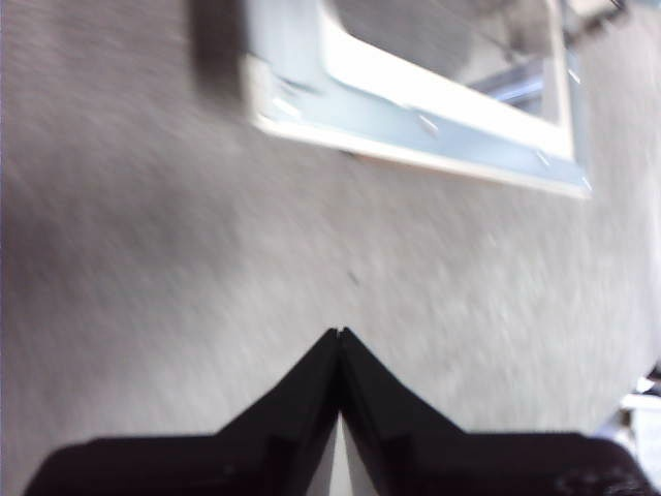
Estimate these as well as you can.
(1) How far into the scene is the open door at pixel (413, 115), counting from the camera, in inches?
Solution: 7.5 inches
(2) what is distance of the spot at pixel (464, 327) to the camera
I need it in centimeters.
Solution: 29.4 centimeters
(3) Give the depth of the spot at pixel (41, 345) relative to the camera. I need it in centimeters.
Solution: 13.1 centimeters
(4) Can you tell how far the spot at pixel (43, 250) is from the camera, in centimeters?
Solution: 13.3 centimeters
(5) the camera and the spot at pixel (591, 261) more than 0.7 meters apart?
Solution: no
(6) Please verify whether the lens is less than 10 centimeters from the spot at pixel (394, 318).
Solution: no
